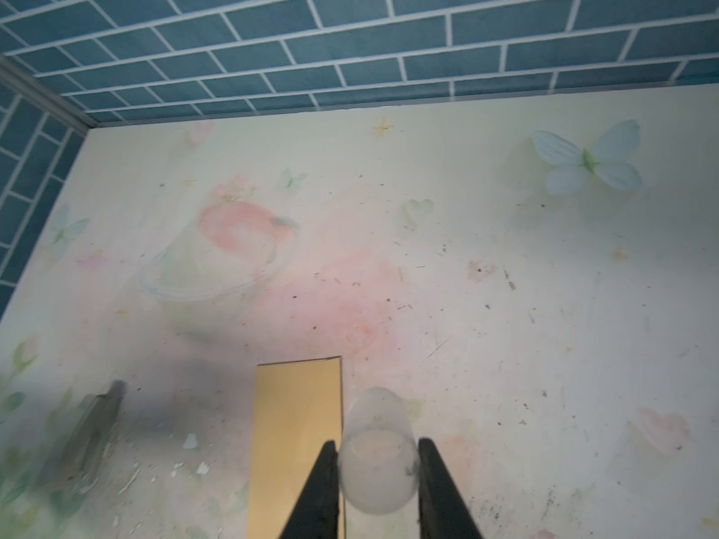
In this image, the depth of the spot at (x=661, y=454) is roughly 0.233 m.
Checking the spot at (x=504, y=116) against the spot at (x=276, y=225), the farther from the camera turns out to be the spot at (x=276, y=225).
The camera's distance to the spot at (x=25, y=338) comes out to 0.532 m.
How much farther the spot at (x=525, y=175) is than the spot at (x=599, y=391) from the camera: 0.086 m.
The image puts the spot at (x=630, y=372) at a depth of 0.257 m.
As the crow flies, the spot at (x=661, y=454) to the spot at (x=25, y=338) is 0.861 m.
